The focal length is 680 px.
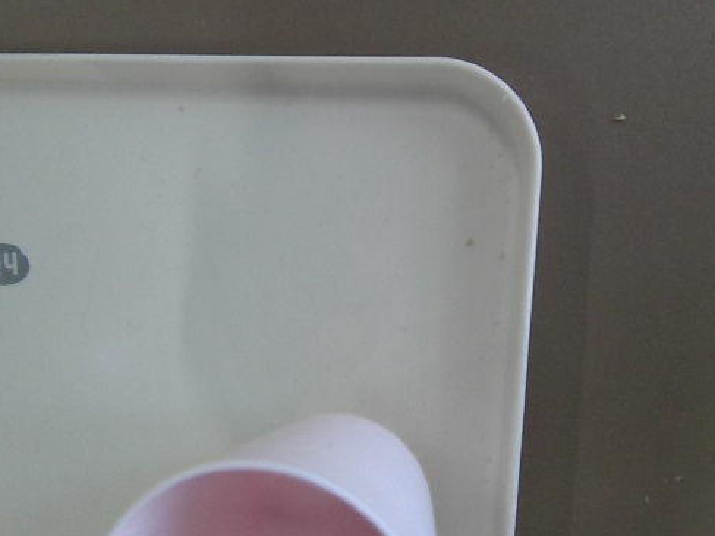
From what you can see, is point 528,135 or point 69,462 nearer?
point 528,135

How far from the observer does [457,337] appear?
0.22 meters

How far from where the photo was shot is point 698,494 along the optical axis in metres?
0.20

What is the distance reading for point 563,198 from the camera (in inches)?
8.41

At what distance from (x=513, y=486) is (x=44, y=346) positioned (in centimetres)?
18.0

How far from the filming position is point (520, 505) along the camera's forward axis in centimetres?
21.9

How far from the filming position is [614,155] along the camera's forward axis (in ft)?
0.69

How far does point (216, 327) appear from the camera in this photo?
0.803ft

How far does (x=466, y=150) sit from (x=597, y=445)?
102 mm

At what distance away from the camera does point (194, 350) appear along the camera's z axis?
0.25m

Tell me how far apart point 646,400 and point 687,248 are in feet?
0.16

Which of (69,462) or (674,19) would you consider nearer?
(674,19)

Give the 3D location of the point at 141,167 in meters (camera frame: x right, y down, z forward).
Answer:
(-0.080, -0.037, 0.251)

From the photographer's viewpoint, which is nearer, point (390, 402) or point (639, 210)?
point (639, 210)

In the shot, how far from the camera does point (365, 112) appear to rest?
228 mm

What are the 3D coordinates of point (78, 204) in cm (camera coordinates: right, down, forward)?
(-10.6, -2.4, 25.9)

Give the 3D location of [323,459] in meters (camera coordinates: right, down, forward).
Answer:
(-0.010, 0.055, 0.199)

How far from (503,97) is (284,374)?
11.9 centimetres

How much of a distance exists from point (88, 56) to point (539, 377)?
0.658 feet

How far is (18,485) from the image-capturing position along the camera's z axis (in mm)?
268

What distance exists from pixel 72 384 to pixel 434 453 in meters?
0.14
